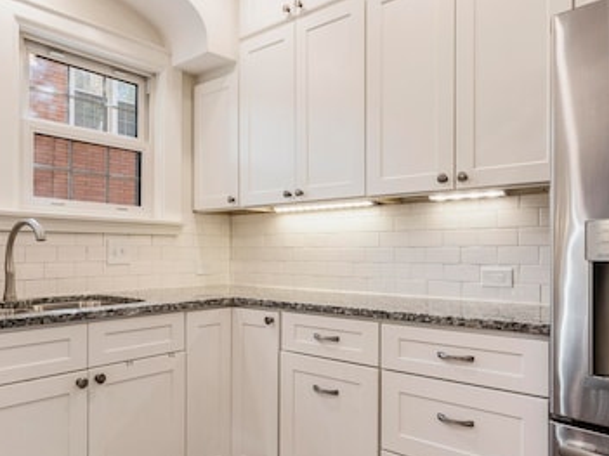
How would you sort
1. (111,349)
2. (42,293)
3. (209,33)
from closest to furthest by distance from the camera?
(111,349), (42,293), (209,33)

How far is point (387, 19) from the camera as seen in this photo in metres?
2.28

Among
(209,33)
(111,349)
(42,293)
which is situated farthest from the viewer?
(209,33)

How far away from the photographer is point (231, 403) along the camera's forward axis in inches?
95.8

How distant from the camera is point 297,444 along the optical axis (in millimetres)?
2214

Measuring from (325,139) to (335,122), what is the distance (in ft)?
0.30

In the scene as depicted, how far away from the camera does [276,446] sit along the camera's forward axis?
7.48 ft

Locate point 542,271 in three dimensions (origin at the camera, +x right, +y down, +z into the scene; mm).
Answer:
(931, 180, 2204)

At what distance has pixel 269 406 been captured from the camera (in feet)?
7.58

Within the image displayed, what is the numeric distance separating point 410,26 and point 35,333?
6.16ft

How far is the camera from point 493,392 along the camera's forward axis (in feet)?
5.77

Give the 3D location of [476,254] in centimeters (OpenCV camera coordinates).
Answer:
(73, 12, 236)

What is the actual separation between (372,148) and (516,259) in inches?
29.5

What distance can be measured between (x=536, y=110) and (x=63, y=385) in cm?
193

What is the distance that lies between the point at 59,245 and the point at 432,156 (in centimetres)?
172

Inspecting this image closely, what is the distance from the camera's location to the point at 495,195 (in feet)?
7.50

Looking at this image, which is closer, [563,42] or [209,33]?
[563,42]

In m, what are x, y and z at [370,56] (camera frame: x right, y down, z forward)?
(0.27, -0.74, 2.33)

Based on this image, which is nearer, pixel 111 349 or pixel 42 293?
pixel 111 349

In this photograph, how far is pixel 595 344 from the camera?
1489 mm

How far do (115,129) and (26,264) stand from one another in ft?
2.99

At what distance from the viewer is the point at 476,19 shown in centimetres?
207

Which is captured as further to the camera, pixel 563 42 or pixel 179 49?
pixel 179 49
